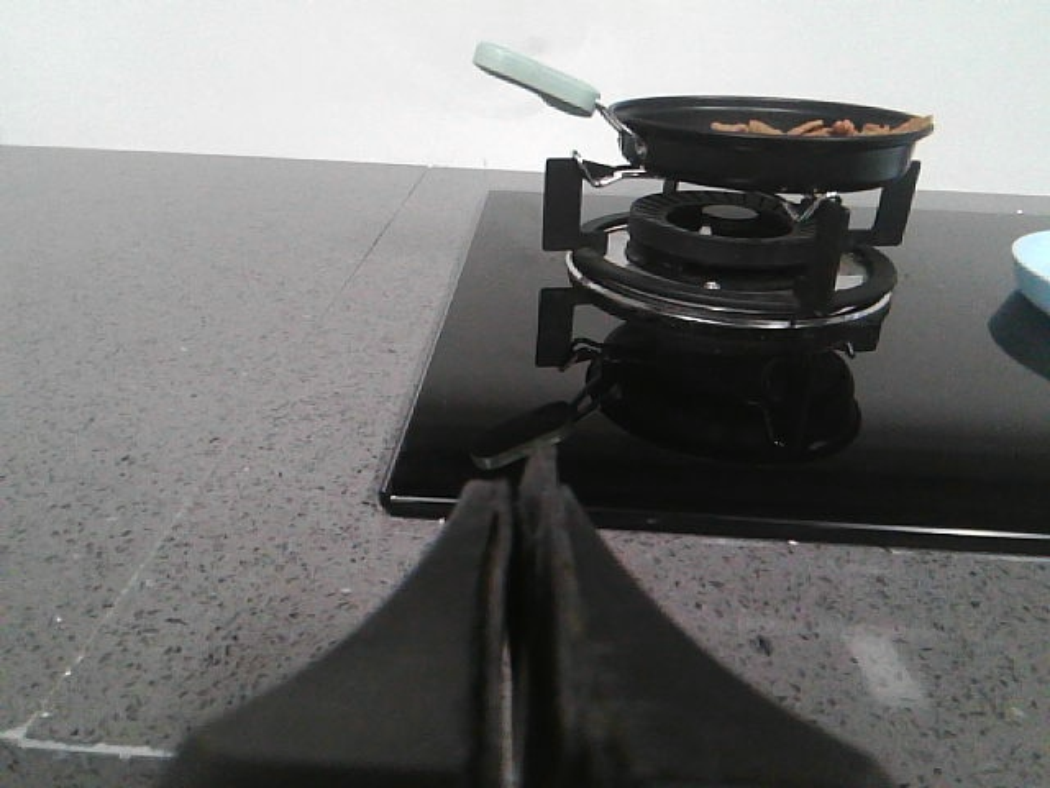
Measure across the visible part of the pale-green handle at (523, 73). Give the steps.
Real span ≈ 6.3 cm
Opposite edges: (474, 52), (596, 106)
Apparent span = √((596 - 474)² + (106 - 52)²) = 133 px
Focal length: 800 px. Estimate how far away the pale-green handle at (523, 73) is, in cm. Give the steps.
Depth = focal length × real span / apparent span = 800 × 6.3 / 133 = 37.9 cm
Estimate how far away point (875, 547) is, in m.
0.243
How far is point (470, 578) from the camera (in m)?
0.089
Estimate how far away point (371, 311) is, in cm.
40.4
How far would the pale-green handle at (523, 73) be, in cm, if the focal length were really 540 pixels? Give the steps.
Depth = focal length × real span / apparent span = 540 × 6.3 / 133 = 25.6 cm
